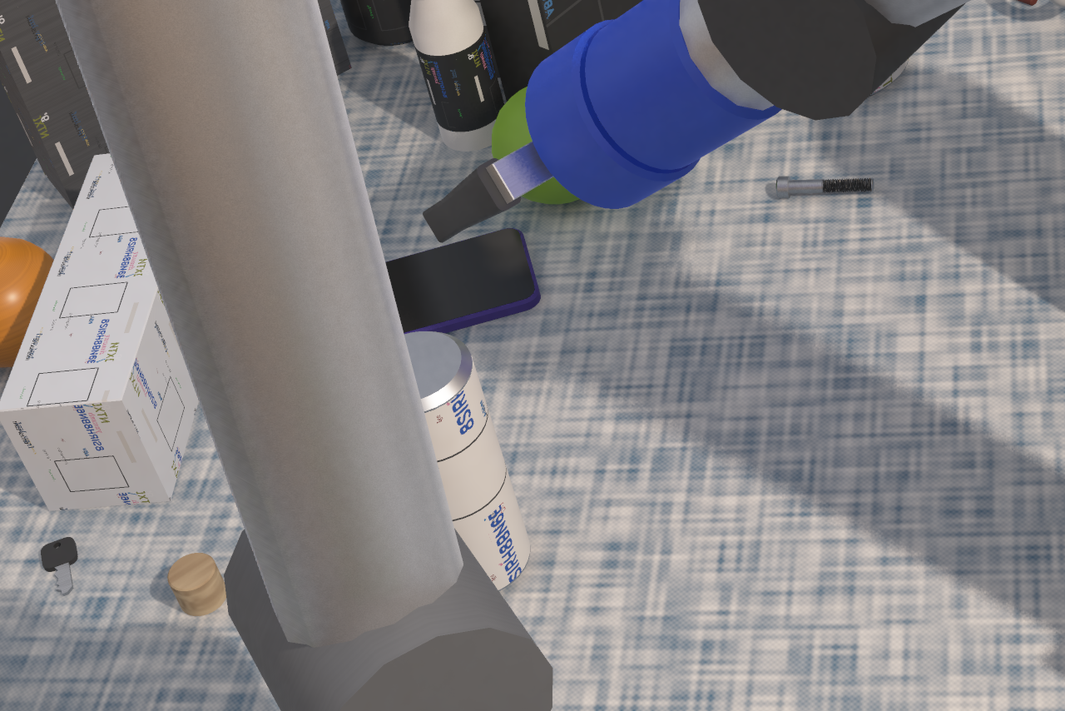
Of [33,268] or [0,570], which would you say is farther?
[33,268]

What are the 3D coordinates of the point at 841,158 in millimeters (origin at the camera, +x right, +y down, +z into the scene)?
(176, -112, 1151)

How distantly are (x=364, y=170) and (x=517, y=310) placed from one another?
0.183 metres

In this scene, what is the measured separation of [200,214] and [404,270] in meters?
0.596

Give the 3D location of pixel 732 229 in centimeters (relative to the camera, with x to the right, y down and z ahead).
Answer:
(11.2, -7.0, 112.5)

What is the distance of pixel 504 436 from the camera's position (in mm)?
1043

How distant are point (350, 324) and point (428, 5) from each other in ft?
1.994

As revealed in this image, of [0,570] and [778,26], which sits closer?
[778,26]

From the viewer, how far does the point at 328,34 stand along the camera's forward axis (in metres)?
1.299

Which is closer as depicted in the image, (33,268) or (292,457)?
(292,457)

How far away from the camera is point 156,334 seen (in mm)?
1060

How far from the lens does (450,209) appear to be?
37.26 inches

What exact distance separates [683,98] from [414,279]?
1.028ft

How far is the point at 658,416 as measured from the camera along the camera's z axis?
103.1 centimetres

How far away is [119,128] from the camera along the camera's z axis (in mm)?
541

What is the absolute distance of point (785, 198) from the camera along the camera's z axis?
1.135m

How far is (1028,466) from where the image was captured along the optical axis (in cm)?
95.6
